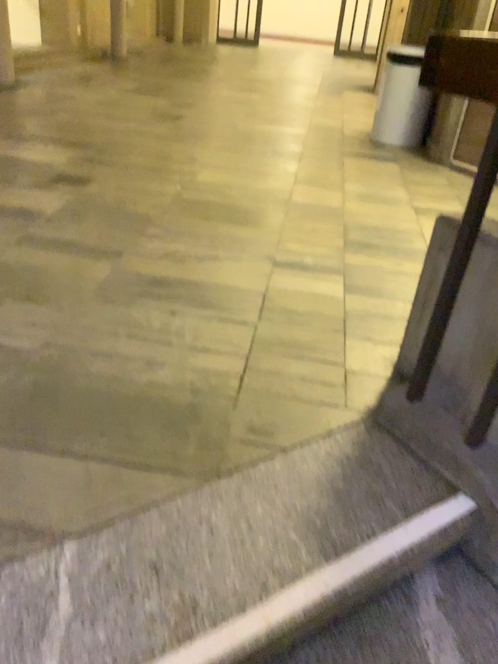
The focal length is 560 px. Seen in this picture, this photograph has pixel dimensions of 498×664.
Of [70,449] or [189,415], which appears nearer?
[70,449]

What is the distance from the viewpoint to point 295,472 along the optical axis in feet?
4.34

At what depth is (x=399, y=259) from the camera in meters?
2.55

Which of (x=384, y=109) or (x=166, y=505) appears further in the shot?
(x=384, y=109)

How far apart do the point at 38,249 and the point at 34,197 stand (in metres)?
0.67

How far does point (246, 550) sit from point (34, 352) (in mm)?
883

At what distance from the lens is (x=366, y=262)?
249 cm

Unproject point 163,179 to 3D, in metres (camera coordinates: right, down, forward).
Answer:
(-0.50, -0.86, 3.27)

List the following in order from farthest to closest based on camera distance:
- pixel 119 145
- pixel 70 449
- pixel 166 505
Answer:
1. pixel 119 145
2. pixel 70 449
3. pixel 166 505

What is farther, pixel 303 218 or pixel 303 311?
pixel 303 218

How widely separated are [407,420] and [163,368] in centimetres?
70

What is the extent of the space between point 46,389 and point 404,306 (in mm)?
1356

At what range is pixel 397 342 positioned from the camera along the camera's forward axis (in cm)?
189

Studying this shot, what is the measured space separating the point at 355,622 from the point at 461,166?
11.9ft

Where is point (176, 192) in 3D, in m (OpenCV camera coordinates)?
(-0.40, -0.74, 3.08)

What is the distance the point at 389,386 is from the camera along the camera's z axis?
1604 mm

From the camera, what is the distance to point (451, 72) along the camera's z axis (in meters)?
1.16

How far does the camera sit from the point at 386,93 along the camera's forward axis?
15.6 feet

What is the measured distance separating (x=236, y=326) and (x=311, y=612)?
1.01 metres

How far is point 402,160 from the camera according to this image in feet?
14.2

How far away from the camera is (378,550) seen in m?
1.15

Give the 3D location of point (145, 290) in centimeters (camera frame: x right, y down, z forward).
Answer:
(-38, -13, 203)

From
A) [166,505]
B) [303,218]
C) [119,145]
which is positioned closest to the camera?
[166,505]
